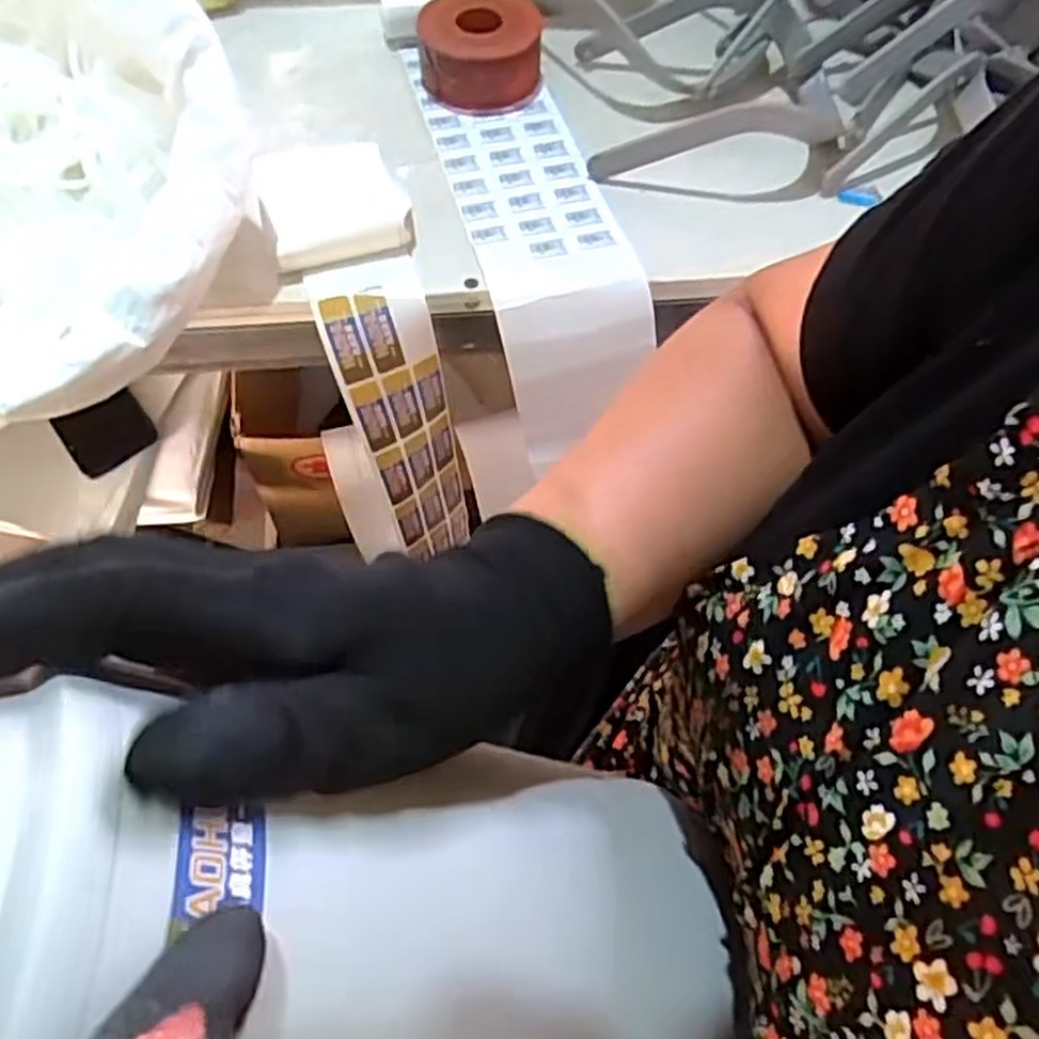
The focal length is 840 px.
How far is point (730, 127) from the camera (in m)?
0.594
